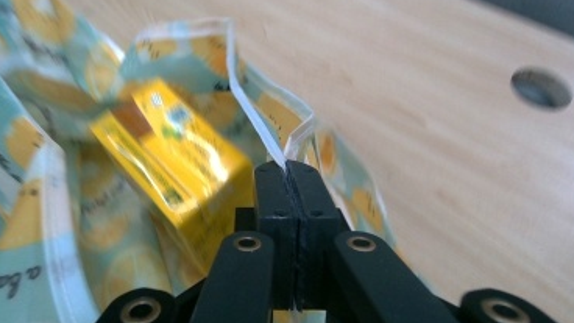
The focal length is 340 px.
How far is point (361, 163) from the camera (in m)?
0.259
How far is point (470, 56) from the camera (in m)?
0.324
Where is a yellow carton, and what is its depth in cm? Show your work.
Position in the image: (184, 164)
Edge pixels: (150, 196), (223, 139)
Size in the image = sqrt((223 - 150)**2 + (196 - 139)**2) = 93 px
Real size ~ 3.5 cm
Depth = focal length * real size / size in the image = 340 * 3.5 / 93 = 12.8 cm
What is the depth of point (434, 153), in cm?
26.9
